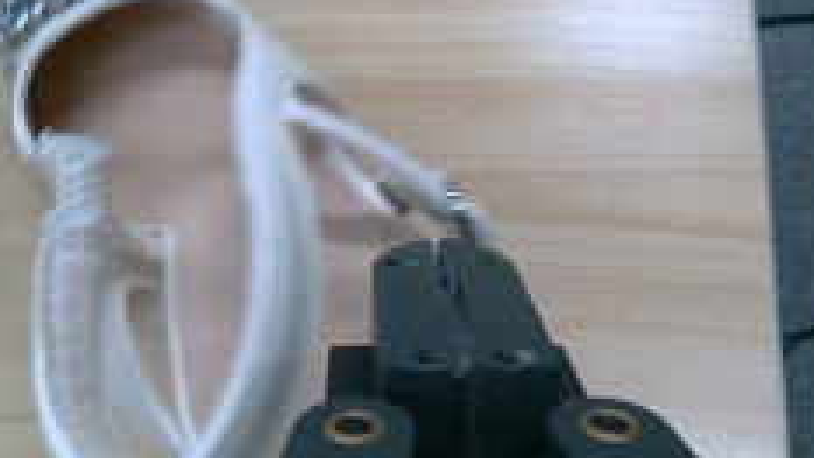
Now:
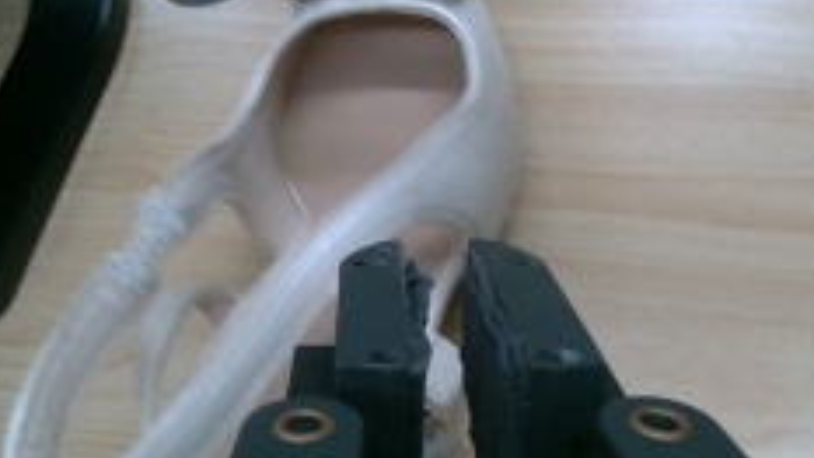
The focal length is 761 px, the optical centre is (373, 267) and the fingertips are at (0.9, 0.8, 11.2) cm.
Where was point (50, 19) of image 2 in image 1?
out of view
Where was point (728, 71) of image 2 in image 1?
[545, 63]
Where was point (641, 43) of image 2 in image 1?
[460, 36]
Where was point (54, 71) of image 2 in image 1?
out of view
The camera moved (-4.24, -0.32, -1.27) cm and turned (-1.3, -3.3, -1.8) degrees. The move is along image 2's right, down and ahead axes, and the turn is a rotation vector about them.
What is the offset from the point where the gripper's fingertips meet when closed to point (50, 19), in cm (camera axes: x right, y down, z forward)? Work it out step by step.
In image 1: out of view, so can't triangulate
Depth by eye: about 29.8 cm
Right of the camera = (x - centre x) * depth / focal length = (50 - 373) * 29.8 / 761 = -12.6 cm
Down from the camera = (y - centre y) * depth / focal length = (19 - 267) * 29.8 / 761 = -9.7 cm
From the fingertips = (right, down, depth) - fingertips = (-12.6, -9.7, 29.8) - (0.9, 0.8, 11.2) = (-13.5, -10.5, 18.6) cm
Would the fingertips close on that exact spot? no
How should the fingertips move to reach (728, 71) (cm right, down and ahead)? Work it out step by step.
In image 1: (545, 63)
Lens distortion: small
With the camera's turn undone = (545, 63) rotated by (1.3, 3.3, 1.8) degrees = (600, 47)
Parallax in x = 600 - 728 = -128 px
Pixels from centre = 600 - 373 = 227 px
Depth = (focal length * move right - pixels from centre * move ahead) / parallax = (761 * (-4.24) - 227 * (-1.27)) / (-128) = (-3226.64 - (-288.29)) / (-128) = -2938.35 / (-128) = 23.0 cm
Right of the camera = (x - centre x) * depth / focal length = (728 - 373) * 23.0 / 761 = 10.7 cm
Down from the camera = (y - centre y) * depth / focal length = (71 - 267) * 23.0 / 761 = -5.9 cm
From the fingertips = (right, down, depth) - fingertips = (10.7, -5.9, 23.0) - (0.9, 0.8, 11.2) = (9.8, -6.7, 11.8) cm
Would the fingertips close on that exact spot? no
